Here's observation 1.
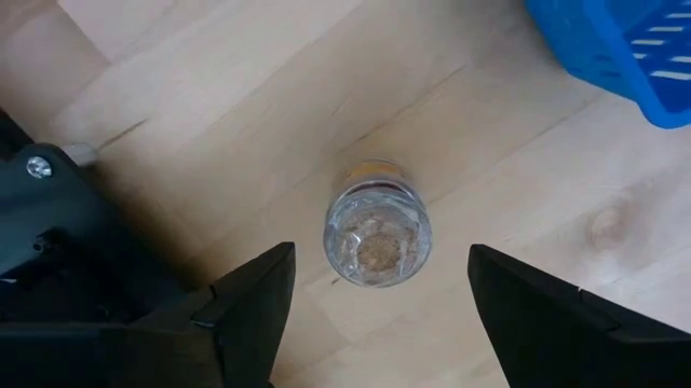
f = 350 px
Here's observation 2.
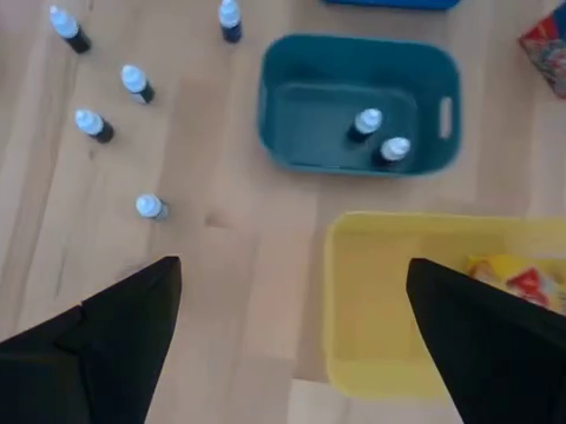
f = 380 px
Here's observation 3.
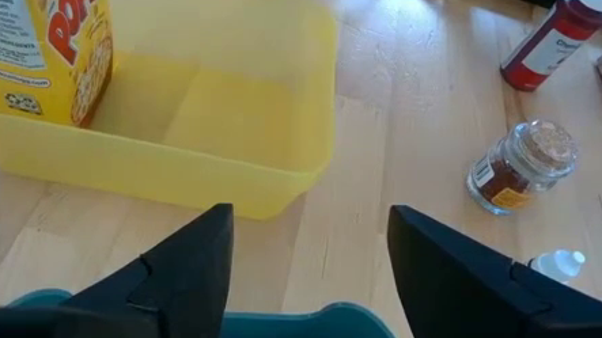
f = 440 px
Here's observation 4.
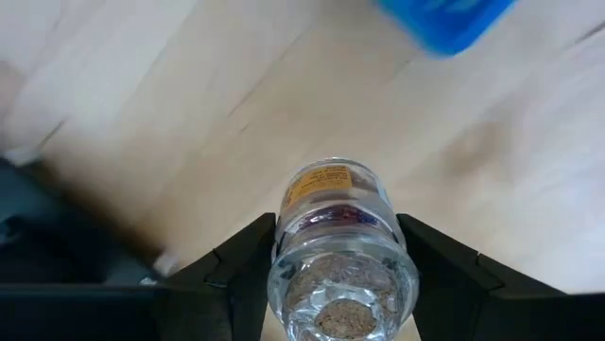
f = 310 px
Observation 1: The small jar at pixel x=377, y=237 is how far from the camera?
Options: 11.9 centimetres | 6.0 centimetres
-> 11.9 centimetres
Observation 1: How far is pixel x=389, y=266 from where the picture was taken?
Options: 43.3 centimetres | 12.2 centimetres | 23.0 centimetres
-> 12.2 centimetres
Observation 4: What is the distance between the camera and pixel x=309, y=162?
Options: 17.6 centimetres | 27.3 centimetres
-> 17.6 centimetres
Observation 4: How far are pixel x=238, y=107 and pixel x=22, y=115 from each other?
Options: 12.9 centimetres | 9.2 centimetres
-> 12.9 centimetres
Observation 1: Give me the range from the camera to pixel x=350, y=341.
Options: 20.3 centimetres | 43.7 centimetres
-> 20.3 centimetres
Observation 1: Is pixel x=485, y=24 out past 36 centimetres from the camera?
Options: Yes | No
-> No
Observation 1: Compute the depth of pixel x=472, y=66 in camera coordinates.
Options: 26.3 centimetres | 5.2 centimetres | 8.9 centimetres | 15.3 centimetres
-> 15.3 centimetres
